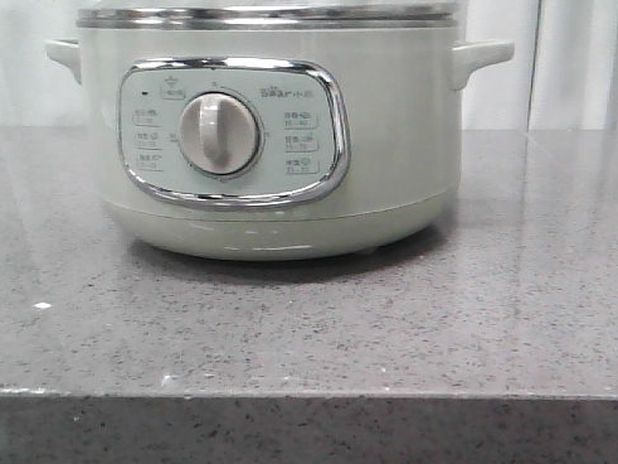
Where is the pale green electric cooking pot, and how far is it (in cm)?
(213, 144), 29.6 cm
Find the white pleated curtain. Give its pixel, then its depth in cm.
(574, 64), 81.1 cm
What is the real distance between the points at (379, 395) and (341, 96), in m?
0.159
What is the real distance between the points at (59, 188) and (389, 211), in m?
0.703
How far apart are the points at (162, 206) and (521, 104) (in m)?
0.601
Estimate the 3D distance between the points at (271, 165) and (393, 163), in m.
0.070
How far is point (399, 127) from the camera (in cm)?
34.2
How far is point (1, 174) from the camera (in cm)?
87.5
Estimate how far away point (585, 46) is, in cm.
80.8
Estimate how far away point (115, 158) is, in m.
0.349
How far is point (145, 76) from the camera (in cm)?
31.0
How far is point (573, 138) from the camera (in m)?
0.844
